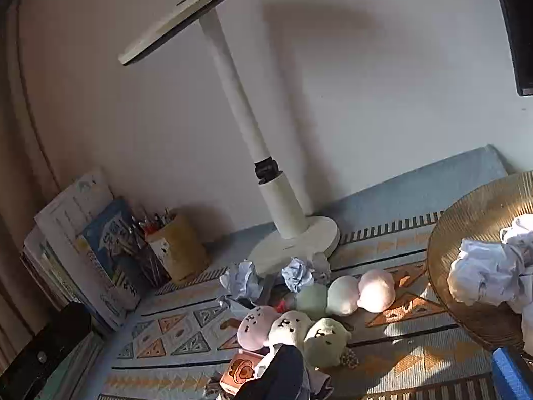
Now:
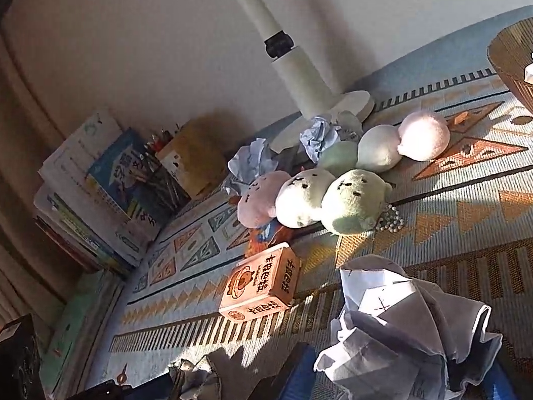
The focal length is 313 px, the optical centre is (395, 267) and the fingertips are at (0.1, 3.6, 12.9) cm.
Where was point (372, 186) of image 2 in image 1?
[339, 336]
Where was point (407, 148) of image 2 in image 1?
[364, 303]
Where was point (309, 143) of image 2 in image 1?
[289, 279]
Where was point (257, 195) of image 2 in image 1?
[254, 329]
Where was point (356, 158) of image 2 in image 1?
[326, 304]
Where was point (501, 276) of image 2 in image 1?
out of view
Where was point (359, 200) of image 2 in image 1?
[329, 347]
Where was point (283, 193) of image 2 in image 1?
[275, 331]
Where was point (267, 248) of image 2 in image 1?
[259, 359]
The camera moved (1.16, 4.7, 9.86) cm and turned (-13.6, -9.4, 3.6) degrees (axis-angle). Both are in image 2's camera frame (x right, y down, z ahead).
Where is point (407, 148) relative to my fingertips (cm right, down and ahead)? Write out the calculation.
Match in image 1: (364, 303)
Lens distortion: too large to triangulate
Estimated depth ~ 21.2 cm
Right of the camera ~ 0.9 cm
Down from the camera ~ -8.5 cm
Offset = (right, down, depth) - fingertips = (0.9, -8.5, 21.2) - (0.1, 3.6, 12.9) = (0.8, -12.1, 8.3) cm
Between the fingers? no
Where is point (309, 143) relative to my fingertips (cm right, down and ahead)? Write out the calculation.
Match in image 1: (289, 279)
Lens distortion: too large to triangulate
Estimated depth ~ 25.9 cm
Right of the camera ~ -7.7 cm
Down from the camera ~ -11.1 cm
Offset = (right, down, depth) - fingertips = (-7.7, -11.1, 25.9) - (0.1, 3.6, 12.9) = (-7.8, -14.7, 13.0) cm
Between the fingers? no
